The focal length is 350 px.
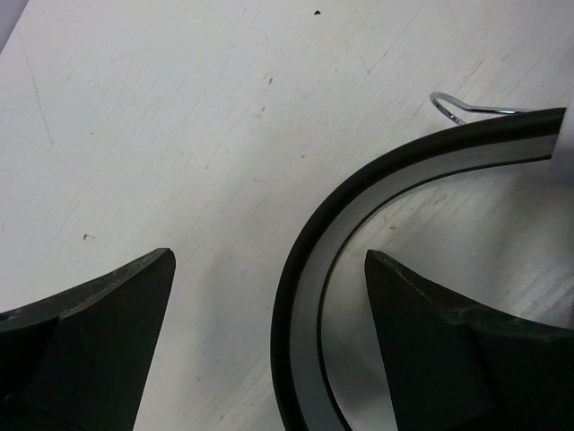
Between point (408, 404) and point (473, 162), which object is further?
point (473, 162)

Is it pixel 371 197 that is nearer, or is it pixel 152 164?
pixel 371 197

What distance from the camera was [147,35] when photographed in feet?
0.705

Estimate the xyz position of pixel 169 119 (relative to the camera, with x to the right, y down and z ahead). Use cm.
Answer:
(-6.4, -5.8, 20.5)

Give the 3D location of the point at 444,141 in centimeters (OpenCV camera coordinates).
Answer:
(5.5, -2.6, 11.7)

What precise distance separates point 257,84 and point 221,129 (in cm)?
3.1

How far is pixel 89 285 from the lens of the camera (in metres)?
0.102

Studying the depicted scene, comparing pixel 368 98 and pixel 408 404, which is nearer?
pixel 408 404

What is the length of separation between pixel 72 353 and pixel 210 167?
0.127 meters

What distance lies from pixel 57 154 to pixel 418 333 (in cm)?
25.1

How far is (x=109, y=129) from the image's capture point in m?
0.222

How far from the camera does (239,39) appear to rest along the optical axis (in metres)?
0.190

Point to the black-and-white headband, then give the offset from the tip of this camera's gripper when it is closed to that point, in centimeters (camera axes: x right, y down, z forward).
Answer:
(300, 296), offset (1.4, 1.6, 0.1)

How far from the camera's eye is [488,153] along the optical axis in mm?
122

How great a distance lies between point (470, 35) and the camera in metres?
0.148

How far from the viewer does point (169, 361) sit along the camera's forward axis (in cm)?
19.6

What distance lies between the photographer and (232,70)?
0.626 feet

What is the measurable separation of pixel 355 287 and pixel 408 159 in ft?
0.213
